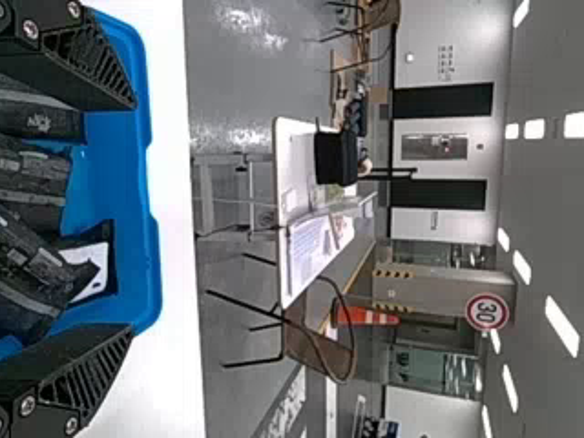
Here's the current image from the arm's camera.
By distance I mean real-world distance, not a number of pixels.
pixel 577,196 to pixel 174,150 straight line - 531.1 cm
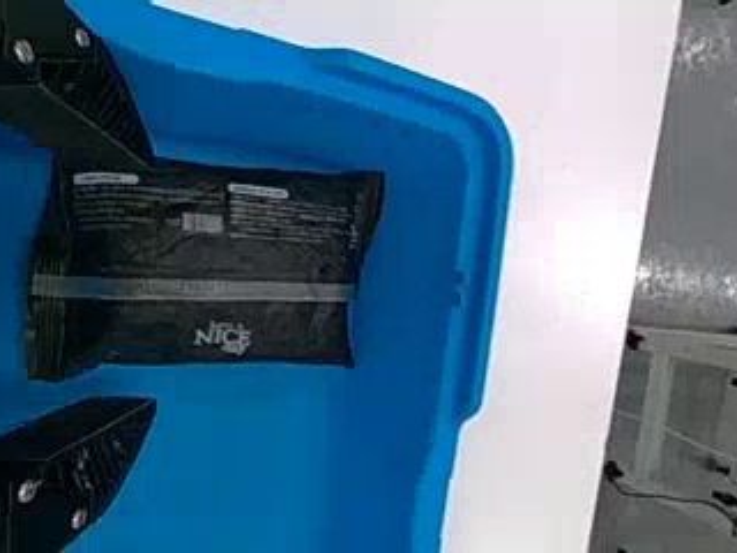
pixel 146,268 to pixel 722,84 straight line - 201.1 cm
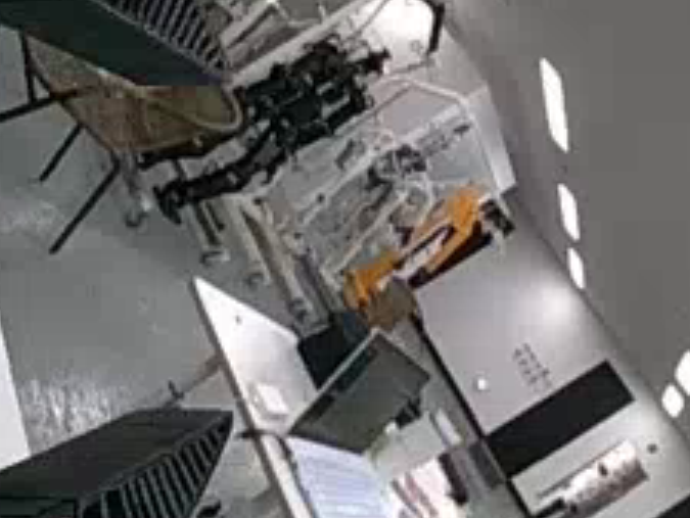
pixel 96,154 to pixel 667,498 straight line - 726.5 cm
